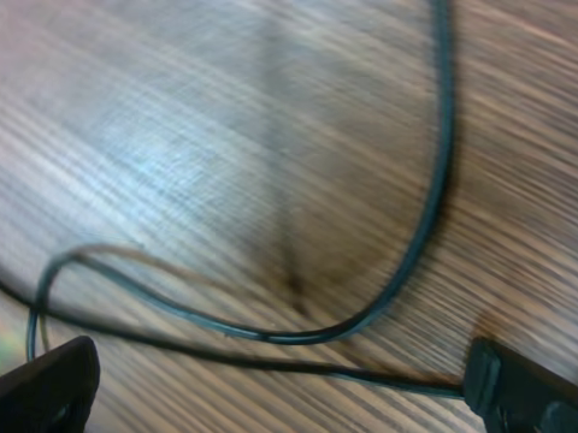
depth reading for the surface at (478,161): 8.2 centimeters
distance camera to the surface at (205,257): 12.0 centimeters
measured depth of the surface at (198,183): 11.1 centimeters
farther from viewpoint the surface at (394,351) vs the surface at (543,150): the surface at (394,351)
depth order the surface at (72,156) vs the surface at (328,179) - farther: the surface at (72,156)
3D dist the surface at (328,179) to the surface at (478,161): 3.3 centimeters
